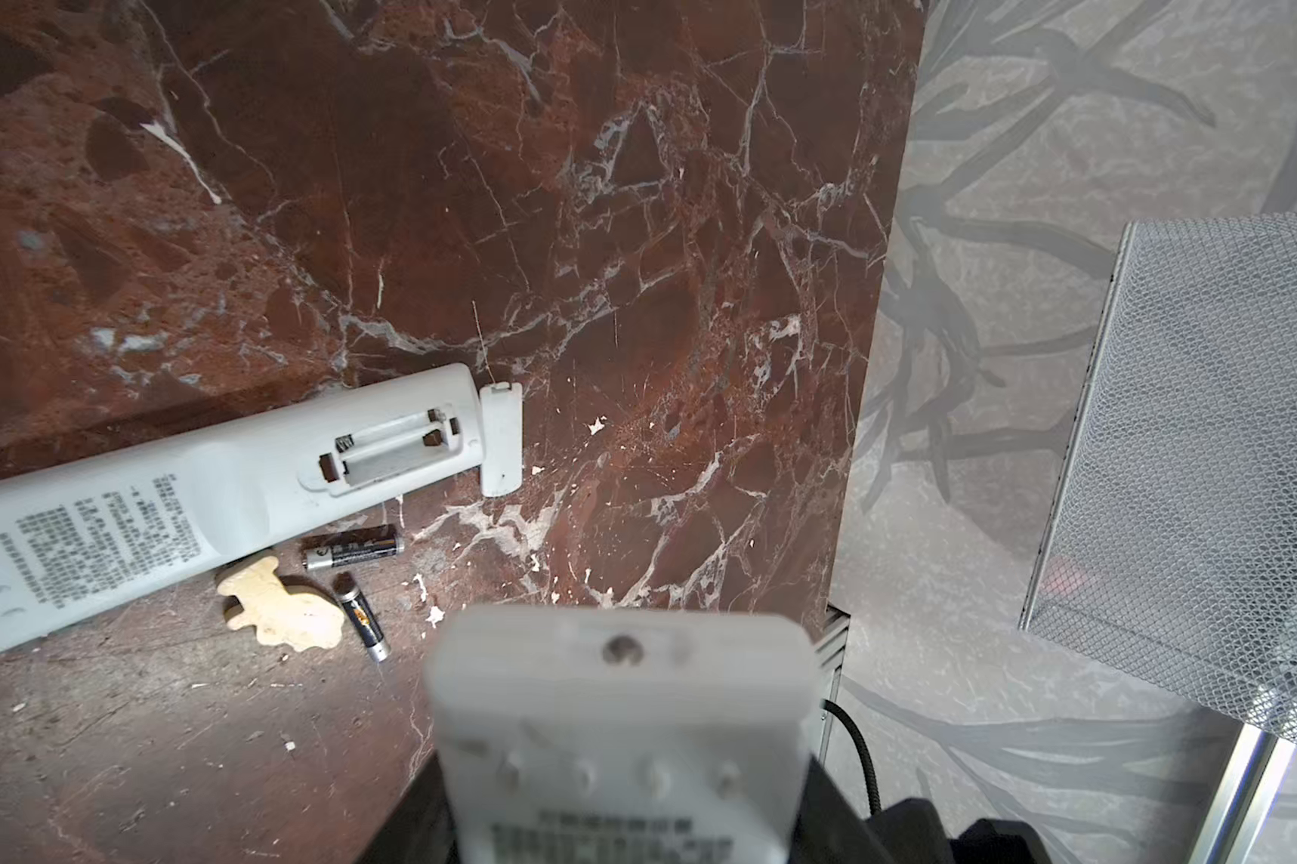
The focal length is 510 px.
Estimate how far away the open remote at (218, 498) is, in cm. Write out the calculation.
Physical size ≈ 4.9 cm
Edge pixels: (201, 430), (235, 560)
Size in the image = sqrt((235 - 201)^2 + (560 - 430)^2) = 134 px
Depth = focal length * physical size / size in the image = 510 * 4.9 / 134 = 18.6 cm
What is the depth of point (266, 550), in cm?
22.0
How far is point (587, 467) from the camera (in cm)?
33.7
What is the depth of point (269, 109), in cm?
19.1
